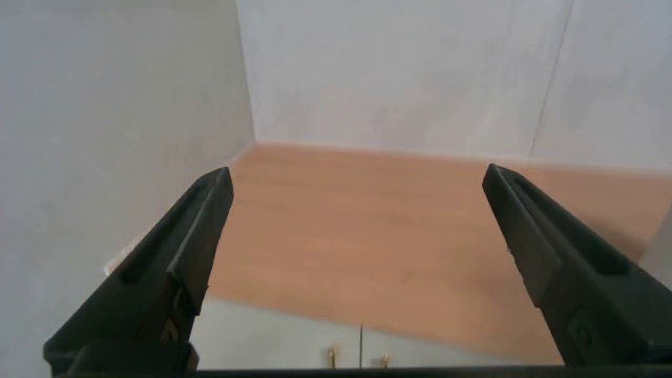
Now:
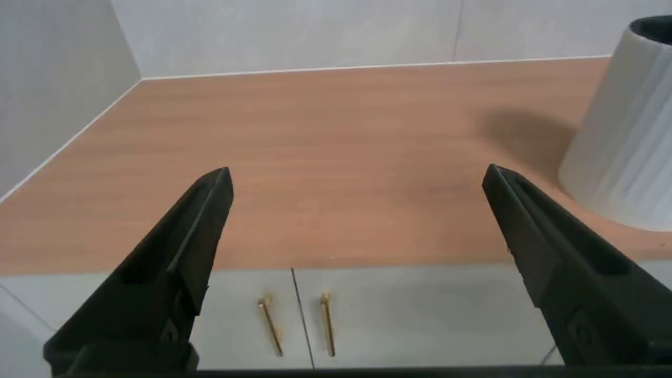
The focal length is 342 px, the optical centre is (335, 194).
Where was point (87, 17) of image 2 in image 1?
[229, 94]
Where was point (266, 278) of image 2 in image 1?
[338, 333]
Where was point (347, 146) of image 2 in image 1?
[420, 228]
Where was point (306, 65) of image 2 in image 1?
[391, 146]
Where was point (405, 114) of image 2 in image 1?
[477, 205]
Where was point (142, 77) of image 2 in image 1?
[255, 138]
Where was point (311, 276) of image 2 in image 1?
[375, 338]
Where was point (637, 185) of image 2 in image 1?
out of view
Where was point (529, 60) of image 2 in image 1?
[609, 165]
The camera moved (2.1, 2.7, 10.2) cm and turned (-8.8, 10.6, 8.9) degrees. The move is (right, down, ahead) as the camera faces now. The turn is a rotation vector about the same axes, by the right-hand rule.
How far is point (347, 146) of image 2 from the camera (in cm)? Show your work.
Match in image 1: (420, 228)
Lens distortion: small
With the camera's turn undone = (420, 228) rotated by (8.8, -10.6, -8.9) degrees = (355, 167)
Shift in y = 167 - 146 = 21 px
Pixels from centre = 167 - 194 = -27 px
Depth = (focal length * move down - pixels from centre * move ahead) / shift = (342 * 2.7 - (-27) * 10.2) / 21 = (923.4 - (-275.4)) / 21 = 1198.8 / 21 = 57.1 cm
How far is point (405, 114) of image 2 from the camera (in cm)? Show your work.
Match in image 1: (477, 205)
Lens distortion: small
With the camera's turn undone = (477, 205) rotated by (8.8, -10.6, -8.9) degrees = (405, 137)
Shift in y = 137 - 114 = 23 px
Pixels from centre = 137 - 194 = -57 px
Depth = (focal length * move down - pixels from centre * move ahead) / shift = (342 * 2.7 - (-57) * 10.2) / 23 = (923.4 - (-581.4)) / 23 = 1504.8 / 23 = 65.4 cm
